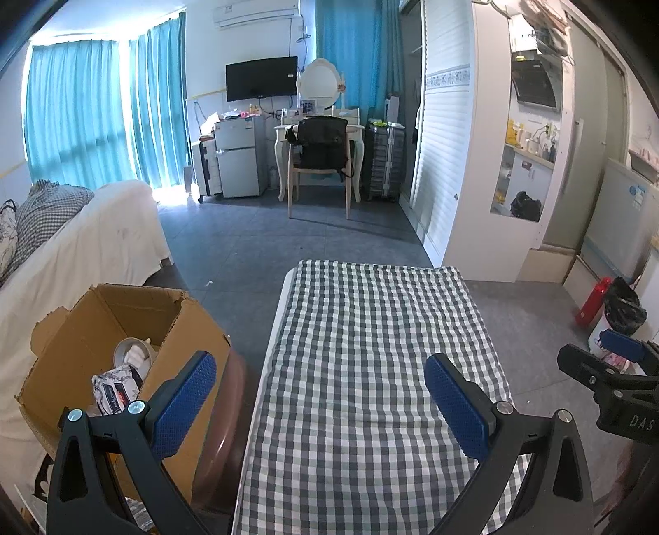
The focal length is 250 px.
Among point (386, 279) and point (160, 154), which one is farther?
point (160, 154)

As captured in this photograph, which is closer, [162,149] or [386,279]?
[386,279]

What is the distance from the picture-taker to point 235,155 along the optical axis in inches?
79.56

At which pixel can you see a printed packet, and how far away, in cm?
[115, 389], 22.8 cm

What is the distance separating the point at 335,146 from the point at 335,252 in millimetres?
709

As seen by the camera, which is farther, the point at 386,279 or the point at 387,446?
the point at 386,279

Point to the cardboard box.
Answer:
(185, 370)

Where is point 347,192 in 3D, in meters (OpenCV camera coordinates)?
(0.204, -0.653, 1.763)

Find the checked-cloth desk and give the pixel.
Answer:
(370, 350)

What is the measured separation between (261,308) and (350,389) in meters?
0.913

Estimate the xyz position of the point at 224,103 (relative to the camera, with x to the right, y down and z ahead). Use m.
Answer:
(-0.965, -1.823, 1.980)

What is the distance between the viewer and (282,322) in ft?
1.368

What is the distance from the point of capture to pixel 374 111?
1.955 metres

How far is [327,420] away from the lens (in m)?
0.275

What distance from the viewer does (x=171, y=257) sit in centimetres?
139.8

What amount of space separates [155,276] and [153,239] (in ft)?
0.941

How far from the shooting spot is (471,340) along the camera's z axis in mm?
361

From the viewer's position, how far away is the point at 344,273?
1.645 ft

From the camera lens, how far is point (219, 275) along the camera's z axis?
136.9cm

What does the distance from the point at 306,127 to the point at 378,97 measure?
108.9cm
